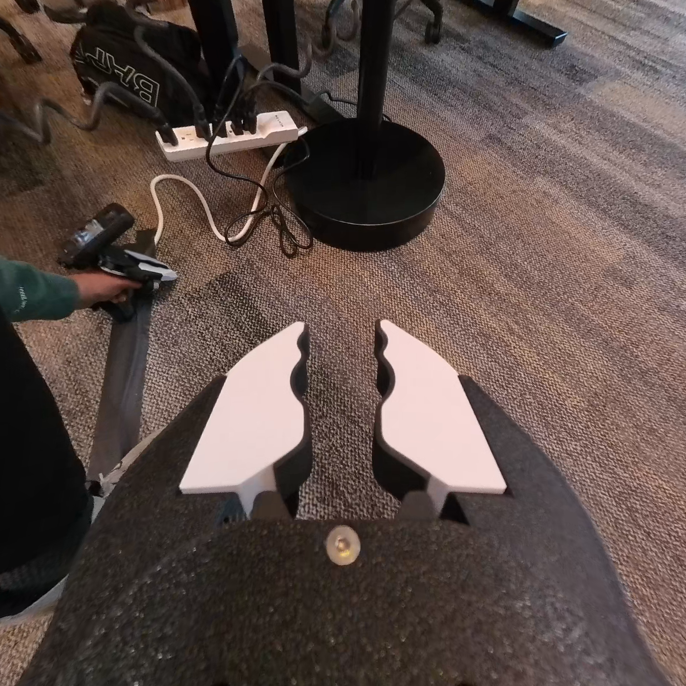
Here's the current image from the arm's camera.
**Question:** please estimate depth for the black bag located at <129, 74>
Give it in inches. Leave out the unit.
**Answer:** 27.3

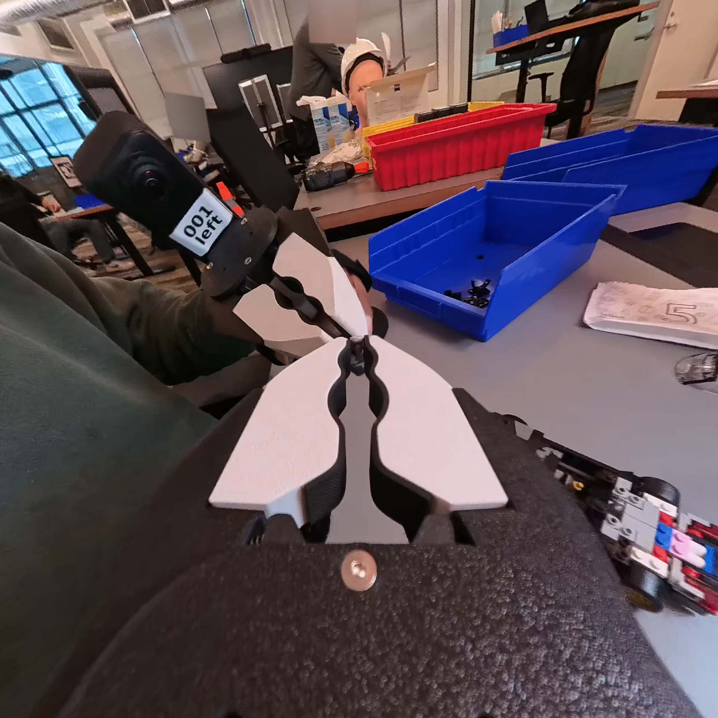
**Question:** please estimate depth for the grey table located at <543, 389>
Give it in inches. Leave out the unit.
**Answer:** 12.1

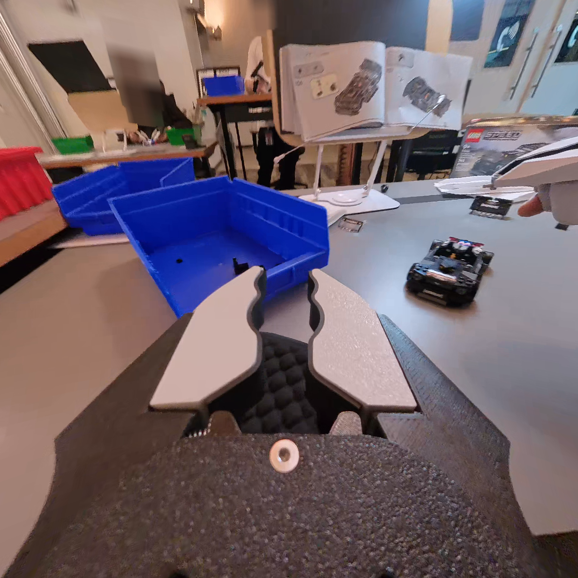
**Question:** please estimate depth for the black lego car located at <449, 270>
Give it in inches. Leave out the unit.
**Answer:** 12.0

